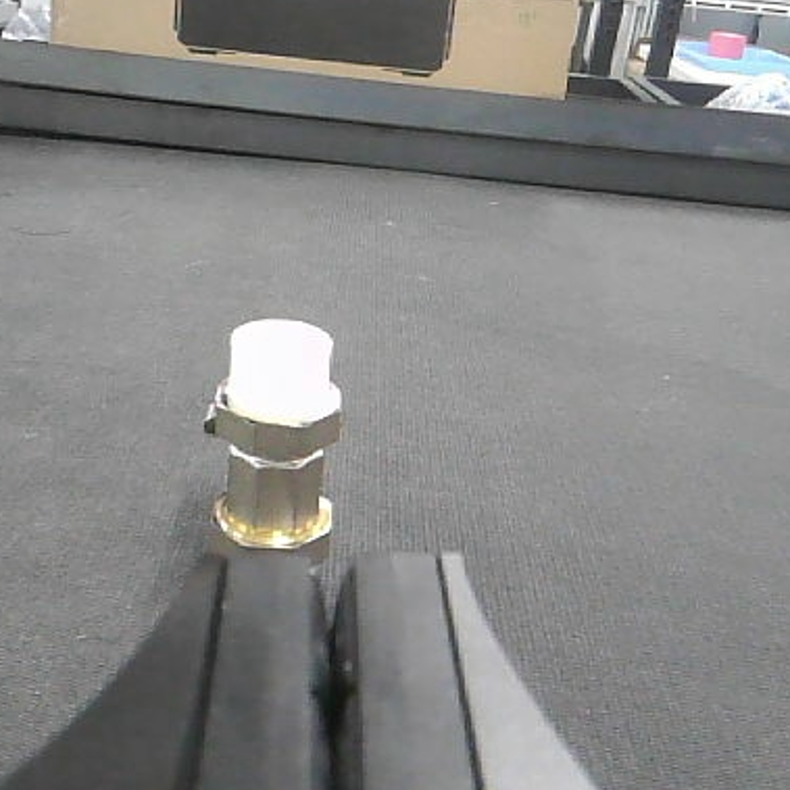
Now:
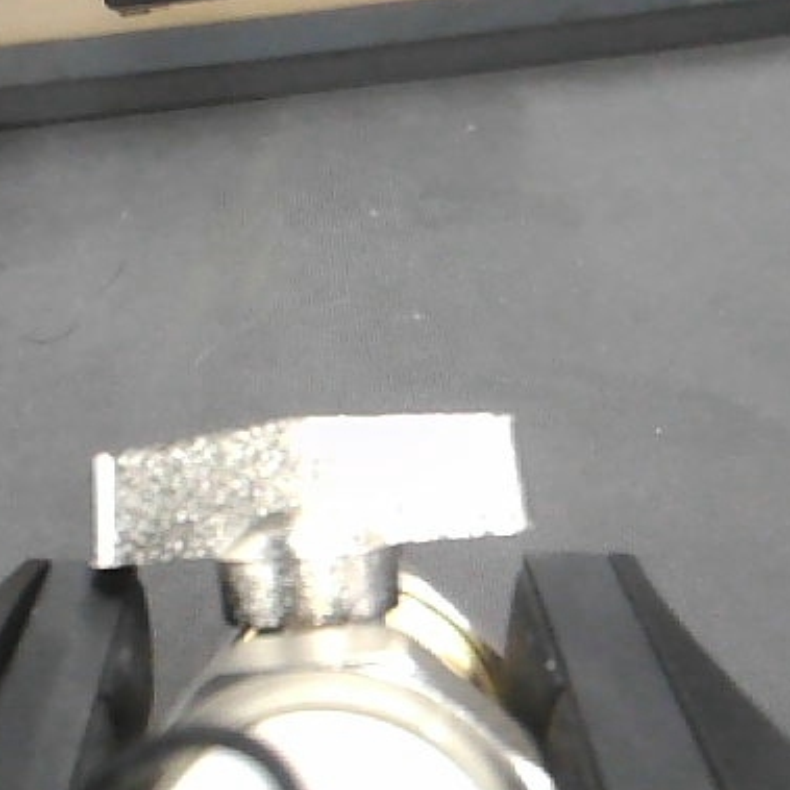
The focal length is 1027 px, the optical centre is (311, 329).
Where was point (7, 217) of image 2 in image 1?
[27, 173]
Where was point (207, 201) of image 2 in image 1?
[226, 195]
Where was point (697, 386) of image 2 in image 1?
[709, 360]
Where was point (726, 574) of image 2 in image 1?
[738, 469]
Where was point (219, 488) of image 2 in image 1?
moved
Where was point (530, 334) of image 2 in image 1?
[535, 307]
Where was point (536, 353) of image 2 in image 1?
[540, 317]
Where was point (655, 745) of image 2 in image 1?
on the gripper
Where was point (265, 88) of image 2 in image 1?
[302, 149]
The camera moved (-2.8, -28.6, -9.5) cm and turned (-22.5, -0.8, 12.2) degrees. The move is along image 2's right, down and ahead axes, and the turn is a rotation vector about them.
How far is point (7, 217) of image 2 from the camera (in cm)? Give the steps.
In image 1: (27, 173)
Lens distortion: small
Corrected for the turn = (27, 173) rotated by (22.5, 0.8, -12.2) degrees = (-73, -209)
Disparity in y = -209 - 217 = -426 px
Pixels from centre = -209 - 329 = -538 px
Depth = (focal length * move down - pixels from centre * move ahead) / disparity = (1027 * (-28.6) - (-538) * (-9.5)) / (-426) = (-29372.2 - 5111) / (-426) = -34483.2 / (-426) = 80.9 cm
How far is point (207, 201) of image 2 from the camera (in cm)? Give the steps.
In image 1: (226, 195)
Lens distortion: small
Corrected for the turn = (226, 195) rotated by (22.5, 0.8, -12.2) degrees = (152, -234)
Disparity in y = -234 - 201 = -435 px
Pixels from centre = -234 - 329 = -563 px
Depth = (focal length * move down - pixels from centre * move ahead) / disparity = (1027 * (-28.6) - (-563) * (-9.5)) / (-435) = (-29372.2 - 5348.5) / (-435) = -34720.7 / (-435) = 79.8 cm
